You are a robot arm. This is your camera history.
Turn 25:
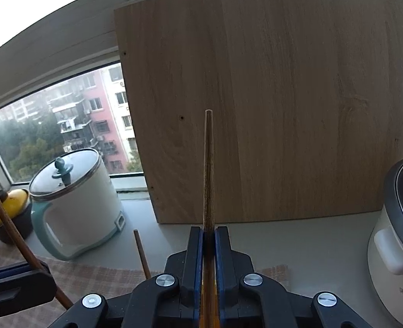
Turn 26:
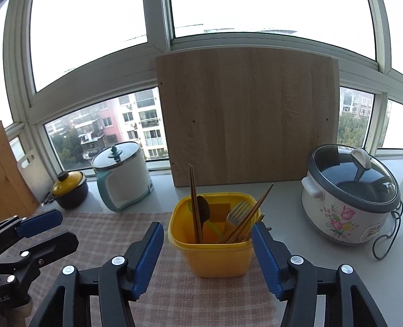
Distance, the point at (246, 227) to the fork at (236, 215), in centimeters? 2.8
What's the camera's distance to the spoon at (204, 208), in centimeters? 31.5
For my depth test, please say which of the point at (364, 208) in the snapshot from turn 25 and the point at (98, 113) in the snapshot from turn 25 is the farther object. point at (98, 113) in the snapshot from turn 25
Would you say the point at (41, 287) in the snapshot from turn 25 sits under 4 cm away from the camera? No
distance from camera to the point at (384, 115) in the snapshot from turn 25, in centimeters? 30.8
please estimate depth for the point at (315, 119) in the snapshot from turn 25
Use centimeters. 33.7
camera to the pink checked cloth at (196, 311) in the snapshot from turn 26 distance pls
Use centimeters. 24.5
